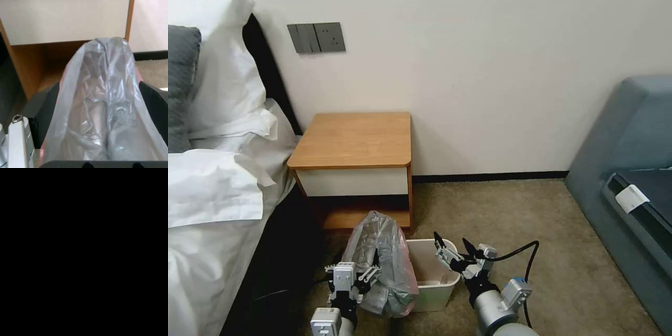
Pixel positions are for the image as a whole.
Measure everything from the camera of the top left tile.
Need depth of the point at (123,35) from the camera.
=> ~0.347 m
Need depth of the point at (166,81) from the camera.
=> ~0.635 m
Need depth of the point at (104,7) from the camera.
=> ~0.309 m
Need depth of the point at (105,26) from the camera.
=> ~0.334 m
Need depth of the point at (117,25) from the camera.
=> ~0.333 m
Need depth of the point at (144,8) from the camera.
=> ~0.607 m
